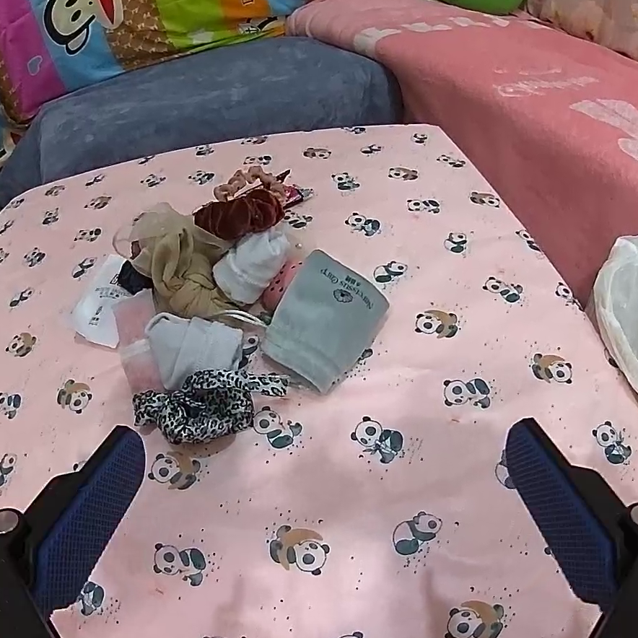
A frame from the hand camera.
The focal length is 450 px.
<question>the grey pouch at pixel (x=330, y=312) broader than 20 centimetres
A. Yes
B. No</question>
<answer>B</answer>
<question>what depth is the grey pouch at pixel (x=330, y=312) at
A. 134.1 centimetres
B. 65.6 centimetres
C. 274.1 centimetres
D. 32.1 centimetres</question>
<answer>D</answer>
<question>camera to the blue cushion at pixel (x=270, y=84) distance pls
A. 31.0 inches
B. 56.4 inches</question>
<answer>A</answer>
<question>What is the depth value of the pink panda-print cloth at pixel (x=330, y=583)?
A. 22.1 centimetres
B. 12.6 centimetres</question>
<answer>A</answer>
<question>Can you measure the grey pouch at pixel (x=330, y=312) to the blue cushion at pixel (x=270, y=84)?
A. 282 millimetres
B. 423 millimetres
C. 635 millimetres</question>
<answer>C</answer>
